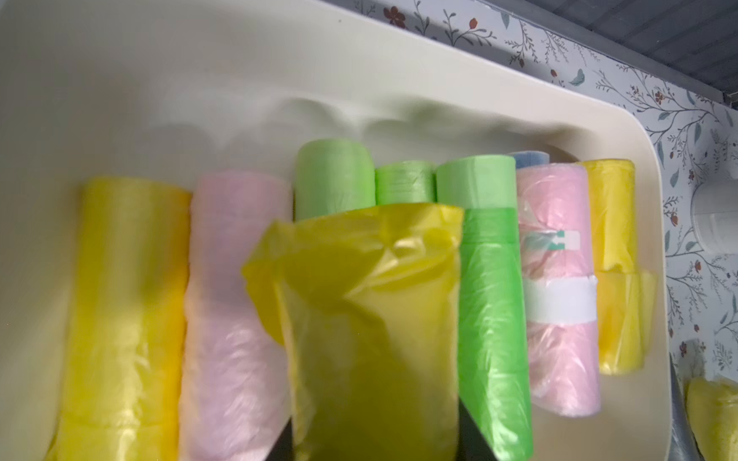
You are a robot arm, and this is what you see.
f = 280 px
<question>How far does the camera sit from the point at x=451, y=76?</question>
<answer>16.6 cm, roughly.</answer>
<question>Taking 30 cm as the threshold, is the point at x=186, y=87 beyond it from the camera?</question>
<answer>No</answer>
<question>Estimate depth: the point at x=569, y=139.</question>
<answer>Depth: 23.1 cm.</answer>
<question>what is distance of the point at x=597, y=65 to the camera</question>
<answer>31.0 cm or so.</answer>
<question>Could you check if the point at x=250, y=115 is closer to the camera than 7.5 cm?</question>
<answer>No</answer>
